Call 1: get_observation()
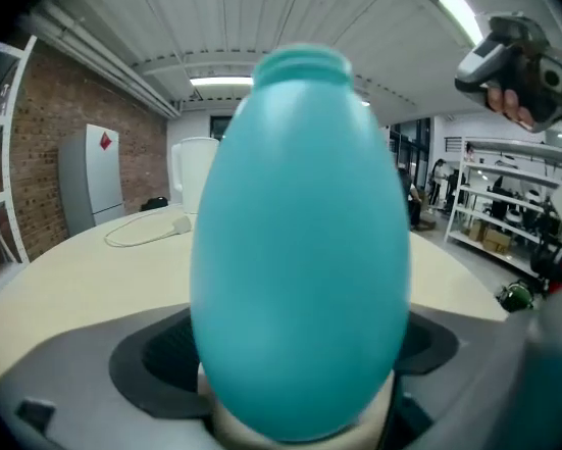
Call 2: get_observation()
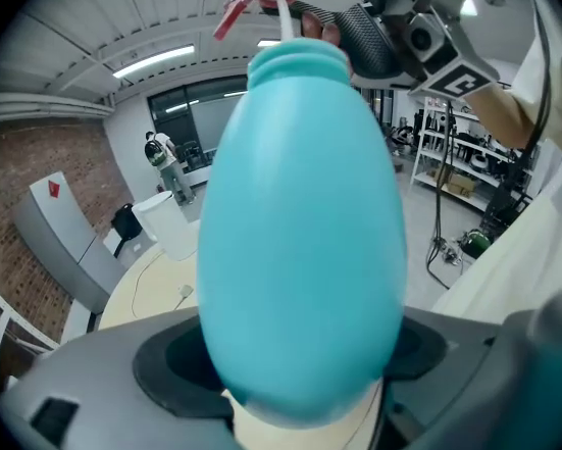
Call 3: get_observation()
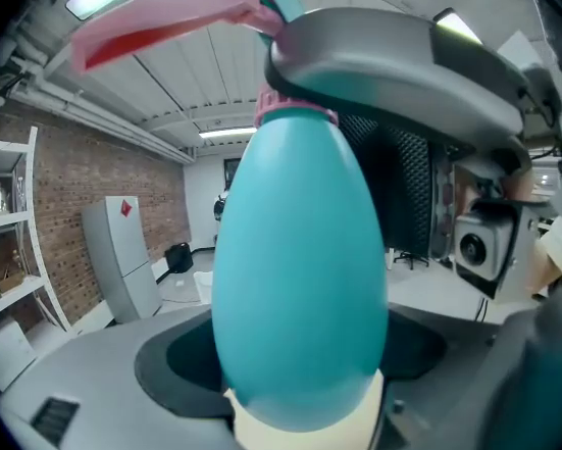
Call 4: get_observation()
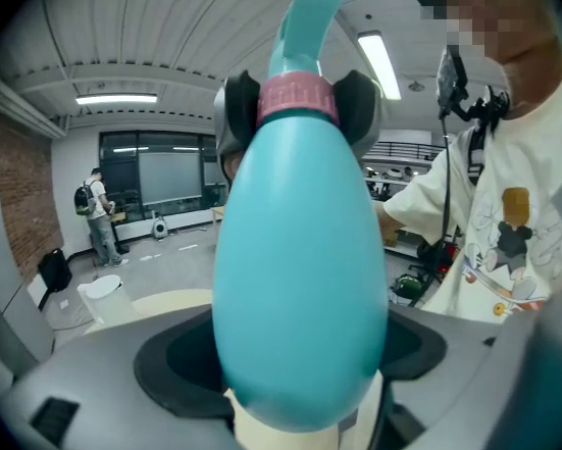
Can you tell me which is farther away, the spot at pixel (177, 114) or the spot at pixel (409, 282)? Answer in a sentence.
In terms of distance to the camera, between the spot at pixel (177, 114) and the spot at pixel (409, 282) the larger belongs to the spot at pixel (177, 114).
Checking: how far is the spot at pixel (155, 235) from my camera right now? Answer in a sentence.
The spot at pixel (155, 235) appears at a camera distance of 3.28 metres.
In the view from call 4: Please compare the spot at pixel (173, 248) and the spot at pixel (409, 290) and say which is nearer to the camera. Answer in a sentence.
Depth-wise, of the spot at pixel (173, 248) and the spot at pixel (409, 290), the nearer is the spot at pixel (409, 290).
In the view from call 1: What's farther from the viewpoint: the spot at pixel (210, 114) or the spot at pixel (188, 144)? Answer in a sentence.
Of the spot at pixel (210, 114) and the spot at pixel (188, 144), the more remote from the camera is the spot at pixel (210, 114).
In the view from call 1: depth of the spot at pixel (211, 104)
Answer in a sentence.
The spot at pixel (211, 104) lies at roughly 3.46 metres from the camera.
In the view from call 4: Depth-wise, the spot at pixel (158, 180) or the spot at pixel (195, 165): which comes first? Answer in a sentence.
Checking the spot at pixel (158, 180) against the spot at pixel (195, 165), the one with less depth is the spot at pixel (158, 180).
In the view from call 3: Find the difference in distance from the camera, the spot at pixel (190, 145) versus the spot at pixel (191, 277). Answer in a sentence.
The difference in camera distance, the spot at pixel (190, 145) minus the spot at pixel (191, 277), is 0.89 metres.
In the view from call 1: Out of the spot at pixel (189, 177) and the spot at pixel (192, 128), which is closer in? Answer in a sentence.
Between the spot at pixel (189, 177) and the spot at pixel (192, 128), the one that comes first in depth is the spot at pixel (189, 177).
